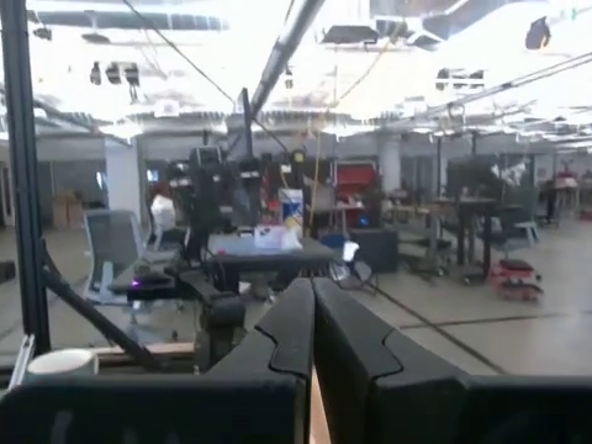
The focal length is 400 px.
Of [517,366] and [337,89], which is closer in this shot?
[517,366]

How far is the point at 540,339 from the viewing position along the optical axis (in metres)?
3.100

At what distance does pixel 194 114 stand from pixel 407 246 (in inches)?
112.47

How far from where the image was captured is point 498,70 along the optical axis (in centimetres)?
450.9

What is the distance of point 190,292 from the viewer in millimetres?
934

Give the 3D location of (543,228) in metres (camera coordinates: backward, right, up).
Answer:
(-4.782, 2.858, -0.080)

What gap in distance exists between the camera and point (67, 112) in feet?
13.158

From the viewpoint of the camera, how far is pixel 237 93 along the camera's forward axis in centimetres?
435.5

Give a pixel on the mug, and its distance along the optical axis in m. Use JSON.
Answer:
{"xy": [63, 363], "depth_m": 0.601}

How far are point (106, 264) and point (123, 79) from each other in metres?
2.322

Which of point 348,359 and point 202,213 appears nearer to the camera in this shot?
point 348,359

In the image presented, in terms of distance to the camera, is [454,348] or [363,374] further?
[454,348]

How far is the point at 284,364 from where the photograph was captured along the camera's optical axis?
0.199 ft

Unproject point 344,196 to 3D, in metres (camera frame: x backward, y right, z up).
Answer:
(-4.624, 0.548, 0.288)

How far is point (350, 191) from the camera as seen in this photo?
4629 millimetres

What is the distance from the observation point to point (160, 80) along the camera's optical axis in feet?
13.572

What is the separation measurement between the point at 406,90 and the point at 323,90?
3.058ft

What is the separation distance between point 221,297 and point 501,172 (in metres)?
4.649
